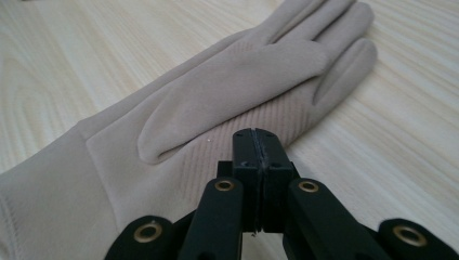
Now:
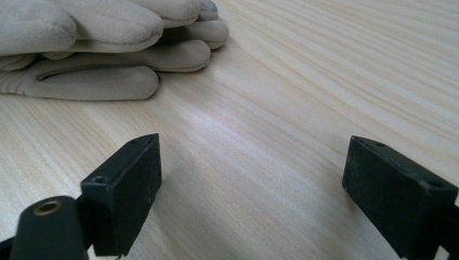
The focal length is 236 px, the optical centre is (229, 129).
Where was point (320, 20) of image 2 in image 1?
[413, 12]
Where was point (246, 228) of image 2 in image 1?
hidden
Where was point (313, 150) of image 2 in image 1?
[390, 134]
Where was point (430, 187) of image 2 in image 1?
on the gripper
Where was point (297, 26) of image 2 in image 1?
[386, 18]
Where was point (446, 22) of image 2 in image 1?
out of view
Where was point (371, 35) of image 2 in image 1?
out of view
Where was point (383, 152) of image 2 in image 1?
on the gripper
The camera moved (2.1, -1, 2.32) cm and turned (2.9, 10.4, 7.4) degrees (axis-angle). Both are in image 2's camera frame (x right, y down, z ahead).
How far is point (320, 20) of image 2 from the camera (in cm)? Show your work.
Match in image 1: (413, 12)
Lens distortion: small
With the camera's turn undone = (413, 12) rotated by (-2.9, -10.4, -7.4) degrees = (336, 21)
Shift in x = 336 − 320 = 16 px
Pixels from centre = 336 − 229 = 107 px
Depth = (focal length × move right − pixels from centre × move ahead) / shift = (236 × 2.1 − 107 × 2.32) / 16 = (495.6 − 248.24) / 16 = 247.36 / 16 = 15.5 cm
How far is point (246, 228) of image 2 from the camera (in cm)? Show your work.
Match in image 1: hidden, so can't triangulate
Depth ≈ 9.6 cm
